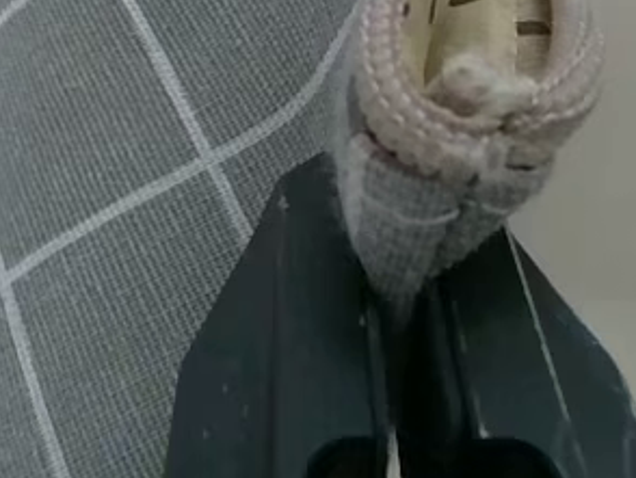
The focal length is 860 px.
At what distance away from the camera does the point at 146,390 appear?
0.351 feet

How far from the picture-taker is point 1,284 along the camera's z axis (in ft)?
0.436

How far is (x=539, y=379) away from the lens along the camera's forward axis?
64 millimetres

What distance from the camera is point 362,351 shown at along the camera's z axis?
6.4cm

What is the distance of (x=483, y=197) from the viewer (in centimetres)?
6.3

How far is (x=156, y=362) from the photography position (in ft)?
0.352

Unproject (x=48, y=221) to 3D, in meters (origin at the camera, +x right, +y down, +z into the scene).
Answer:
(-0.041, -0.003, 0.129)

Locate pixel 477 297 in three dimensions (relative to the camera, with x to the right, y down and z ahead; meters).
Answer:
(0.012, 0.004, 0.067)

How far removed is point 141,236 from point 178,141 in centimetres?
1.4

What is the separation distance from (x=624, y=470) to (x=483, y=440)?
0.010 m

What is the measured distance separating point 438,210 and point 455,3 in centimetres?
2.5

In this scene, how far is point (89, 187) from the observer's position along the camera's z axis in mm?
125

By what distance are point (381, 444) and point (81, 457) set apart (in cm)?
6.1

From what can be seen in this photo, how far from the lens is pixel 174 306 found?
10.9cm

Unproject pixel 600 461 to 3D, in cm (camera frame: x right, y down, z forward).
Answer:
(1.9, 1.5, 6.1)

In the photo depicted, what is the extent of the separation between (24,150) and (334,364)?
0.094 metres

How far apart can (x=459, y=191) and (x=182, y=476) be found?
0.028m

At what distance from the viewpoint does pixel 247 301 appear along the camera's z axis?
68 millimetres
